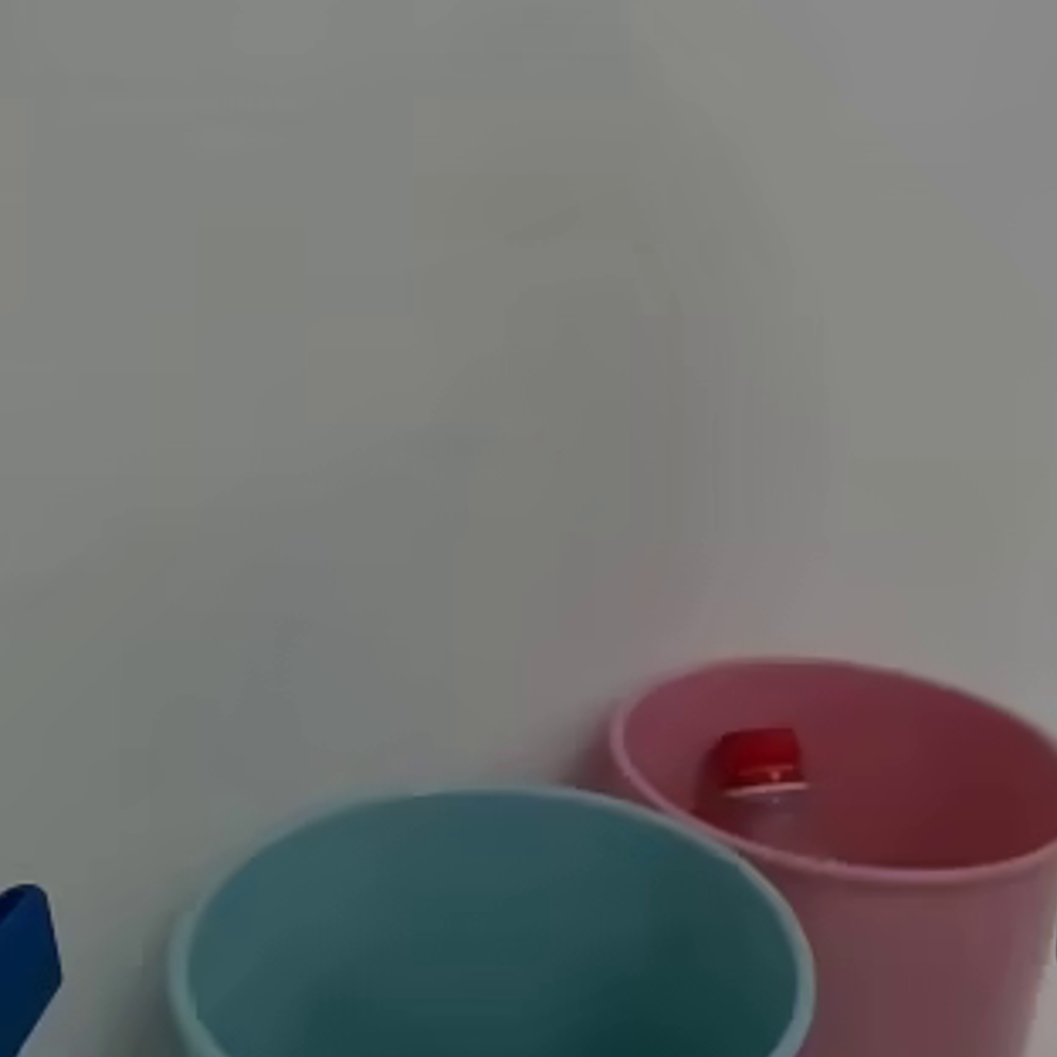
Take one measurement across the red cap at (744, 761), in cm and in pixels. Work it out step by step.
Physical size ≈ 3.7 cm
Endpoints: (709, 765), (800, 755)
Size in pixels = √((800 − 709)² + (765 − 755)²) = 92 px
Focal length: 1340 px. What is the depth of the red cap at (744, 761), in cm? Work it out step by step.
Depth = focal length × physical size / size in pixels = 1340 × 3.7 / 92 = 53.9 cm
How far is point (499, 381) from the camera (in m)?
0.424
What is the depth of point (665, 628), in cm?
52.0
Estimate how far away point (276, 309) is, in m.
0.360
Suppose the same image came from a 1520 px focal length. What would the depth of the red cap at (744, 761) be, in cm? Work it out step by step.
Depth = focal length × physical size / size in pixels = 1520 × 3.7 / 92 = 61.1 cm
